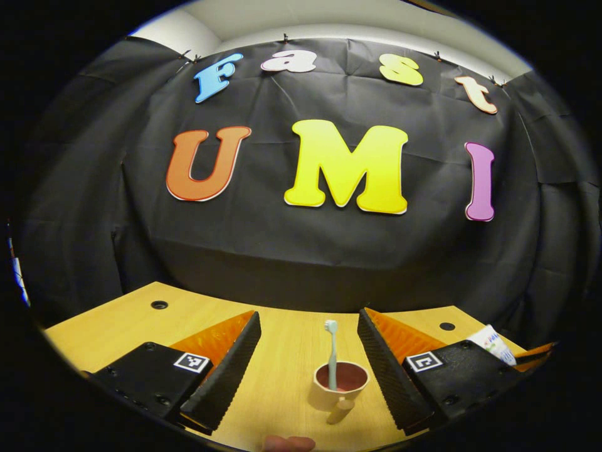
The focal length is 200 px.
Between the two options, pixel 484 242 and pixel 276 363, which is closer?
pixel 276 363

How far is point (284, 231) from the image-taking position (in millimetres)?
501

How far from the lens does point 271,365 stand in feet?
0.90

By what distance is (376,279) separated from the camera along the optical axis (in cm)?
47.9

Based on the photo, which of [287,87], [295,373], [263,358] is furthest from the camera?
[287,87]

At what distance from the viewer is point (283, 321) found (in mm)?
437

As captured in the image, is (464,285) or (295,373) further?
(464,285)

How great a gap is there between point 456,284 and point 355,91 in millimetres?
771

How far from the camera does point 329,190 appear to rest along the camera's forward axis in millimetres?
504

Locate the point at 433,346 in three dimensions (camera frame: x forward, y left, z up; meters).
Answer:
(0.071, -0.070, -0.074)

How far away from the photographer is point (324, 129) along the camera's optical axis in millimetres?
507

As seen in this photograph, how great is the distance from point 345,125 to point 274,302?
595 millimetres

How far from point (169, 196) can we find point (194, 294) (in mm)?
343

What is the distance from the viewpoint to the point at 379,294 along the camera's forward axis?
482mm

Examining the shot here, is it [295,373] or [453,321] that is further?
[453,321]

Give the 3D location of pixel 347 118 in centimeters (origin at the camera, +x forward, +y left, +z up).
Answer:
(50.1, -13.1, 35.9)

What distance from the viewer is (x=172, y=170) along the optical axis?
527 millimetres

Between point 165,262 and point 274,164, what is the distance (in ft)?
1.56

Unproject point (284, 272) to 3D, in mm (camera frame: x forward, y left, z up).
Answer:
(493, 43, -132)

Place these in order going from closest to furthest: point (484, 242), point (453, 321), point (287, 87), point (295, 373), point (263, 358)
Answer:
point (295, 373)
point (263, 358)
point (453, 321)
point (484, 242)
point (287, 87)

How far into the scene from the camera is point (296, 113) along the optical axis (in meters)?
0.52

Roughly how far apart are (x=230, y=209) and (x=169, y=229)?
216 millimetres

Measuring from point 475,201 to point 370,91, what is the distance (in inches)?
20.69
